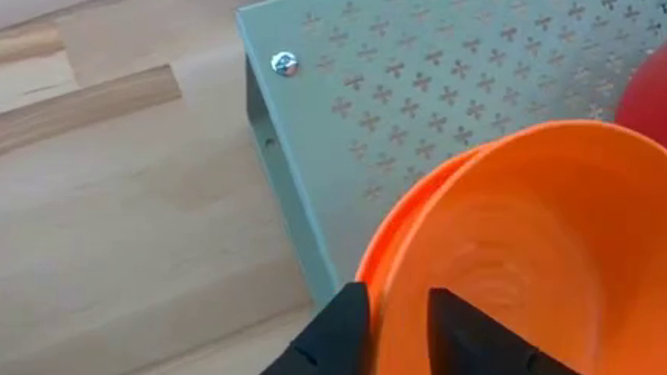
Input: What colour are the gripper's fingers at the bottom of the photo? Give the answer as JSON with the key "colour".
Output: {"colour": "black"}
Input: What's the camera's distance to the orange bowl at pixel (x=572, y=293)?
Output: The orange bowl at pixel (x=572, y=293) lies at roughly 14.9 centimetres from the camera.
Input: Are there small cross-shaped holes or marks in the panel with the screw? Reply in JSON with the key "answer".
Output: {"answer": "yes"}
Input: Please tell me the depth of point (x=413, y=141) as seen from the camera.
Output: In camera coordinates, point (x=413, y=141) has a depth of 18.3 centimetres.
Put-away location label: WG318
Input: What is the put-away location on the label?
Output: The put-away location is WG318.
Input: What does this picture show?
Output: A gripper's dark fingers are at the rim of an orange, bowl-like container, beside a patterned metal panel on a wooden surface, with part of a red object at the right edge.
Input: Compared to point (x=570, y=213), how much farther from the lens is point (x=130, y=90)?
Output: The difference in camera distance, point (x=130, y=90) minus point (x=570, y=213), is 16.4 centimetres.
